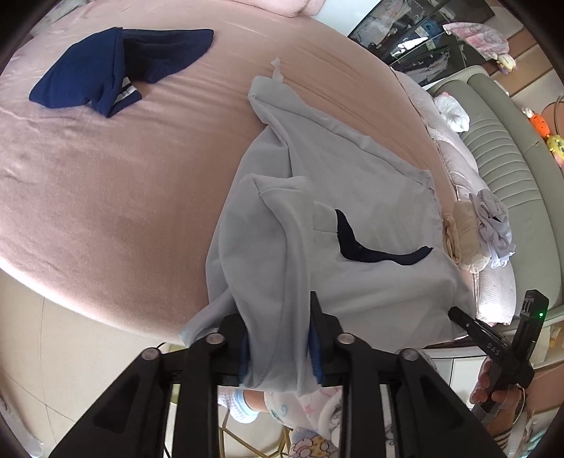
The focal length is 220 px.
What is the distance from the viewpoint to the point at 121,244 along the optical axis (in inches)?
4.35

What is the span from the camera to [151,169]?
0.437 feet

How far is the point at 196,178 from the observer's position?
148mm

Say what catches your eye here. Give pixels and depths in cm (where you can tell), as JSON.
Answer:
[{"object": "dark collar band", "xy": [370, 252]}, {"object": "padded headboard", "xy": [504, 152]}, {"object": "navy garment", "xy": [116, 70]}, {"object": "bed", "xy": [106, 183], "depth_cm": 11.3}]

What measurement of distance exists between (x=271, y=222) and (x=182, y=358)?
0.075 metres

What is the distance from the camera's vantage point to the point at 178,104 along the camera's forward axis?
16.0cm

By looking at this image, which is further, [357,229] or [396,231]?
[396,231]

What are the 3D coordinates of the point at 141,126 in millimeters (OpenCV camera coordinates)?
(-118, -96, 137)

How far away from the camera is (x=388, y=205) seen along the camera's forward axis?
0.246 meters

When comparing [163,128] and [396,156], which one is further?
[396,156]

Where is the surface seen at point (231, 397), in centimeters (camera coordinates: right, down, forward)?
(-10.6, 33.5, 36.5)

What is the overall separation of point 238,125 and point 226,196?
0.264 feet

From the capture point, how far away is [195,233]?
0.446ft

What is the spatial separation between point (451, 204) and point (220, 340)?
1.954 feet

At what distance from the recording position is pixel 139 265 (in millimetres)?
113

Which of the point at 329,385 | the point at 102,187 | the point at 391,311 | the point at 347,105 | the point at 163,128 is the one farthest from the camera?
the point at 347,105

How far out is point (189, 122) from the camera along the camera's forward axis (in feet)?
0.523

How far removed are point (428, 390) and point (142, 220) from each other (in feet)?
0.561
